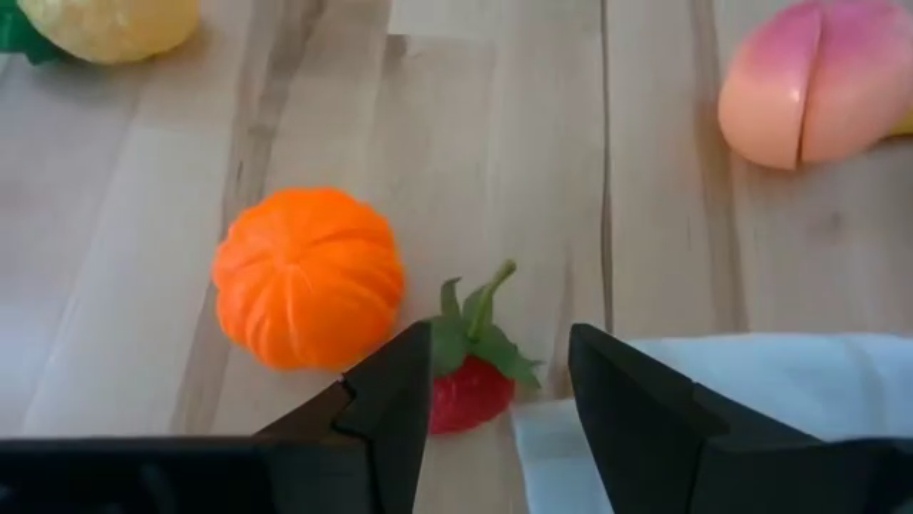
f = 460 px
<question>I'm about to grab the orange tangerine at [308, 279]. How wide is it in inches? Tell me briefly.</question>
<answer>Close to 2.0 inches.</answer>
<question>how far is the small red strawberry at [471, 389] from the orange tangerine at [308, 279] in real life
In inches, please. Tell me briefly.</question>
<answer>~2.1 inches</answer>
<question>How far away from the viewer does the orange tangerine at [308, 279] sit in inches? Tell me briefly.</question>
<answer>The depth is 4.5 inches.</answer>
